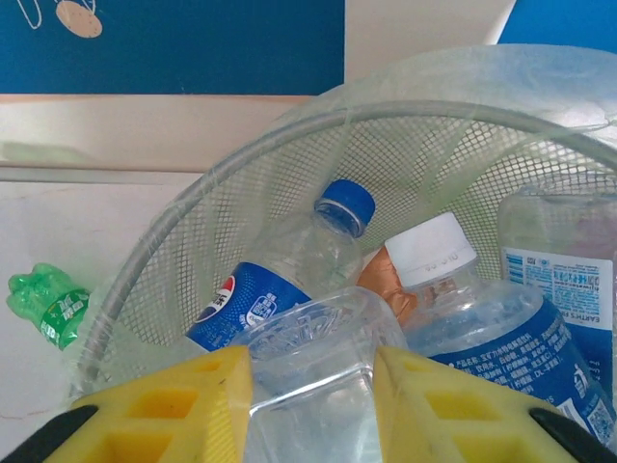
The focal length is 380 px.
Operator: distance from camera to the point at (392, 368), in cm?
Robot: ~7.9 centimetres
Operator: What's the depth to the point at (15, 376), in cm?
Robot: ~42.0 centimetres
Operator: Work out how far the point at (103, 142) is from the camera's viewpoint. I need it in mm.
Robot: ~488 millimetres
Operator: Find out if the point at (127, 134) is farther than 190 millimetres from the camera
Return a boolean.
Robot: true
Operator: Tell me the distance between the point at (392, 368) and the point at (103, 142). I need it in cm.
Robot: ~51.7 centimetres
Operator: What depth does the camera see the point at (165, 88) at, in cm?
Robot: ~38.8 centimetres
